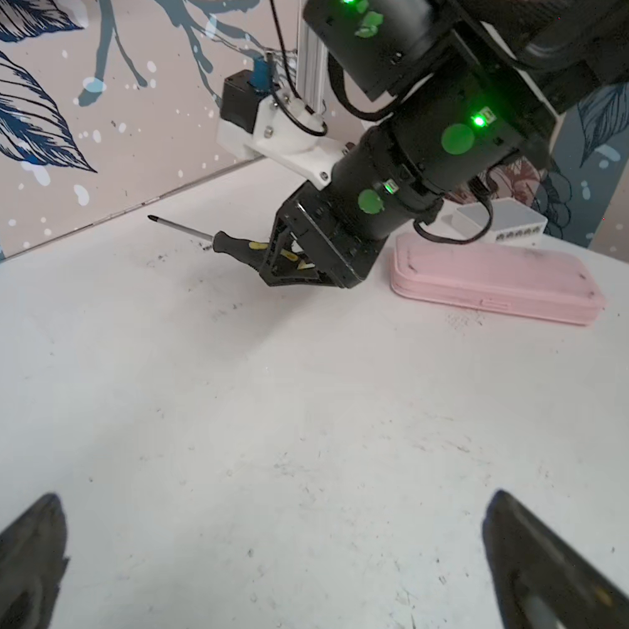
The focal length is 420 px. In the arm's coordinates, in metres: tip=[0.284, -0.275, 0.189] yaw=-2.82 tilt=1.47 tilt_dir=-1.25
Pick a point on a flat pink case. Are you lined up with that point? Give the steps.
Flat pink case: pixel (492, 286)
Where the gripper would land if lowered vertically: below the picture
Offset right in the picture ≈ 0.230 m
Offset up in the picture ≈ 0.294 m
Picture right, in the arm's axes = (cos(yaw), sin(yaw)) = (cos(-2.82), sin(-2.82)) = (-0.949, -0.316)
Picture up, in the arm's axes = (-sin(yaw), cos(yaw)) = (0.316, -0.949)
Move = offset right × picture right + offset up × picture up = 0.230 × (-0.949, -0.316) + 0.294 × (0.316, -0.949) = (-0.125, -0.352) m
Goal = tip + move = (0.284, -0.275) + (-0.125, -0.352) = (0.159, -0.627) m
Length of the move = √((-0.125)² + (-0.352)²) = 0.374 m
Lined up (within 0.02 m)? 0.374 ≥ 0.02, so no
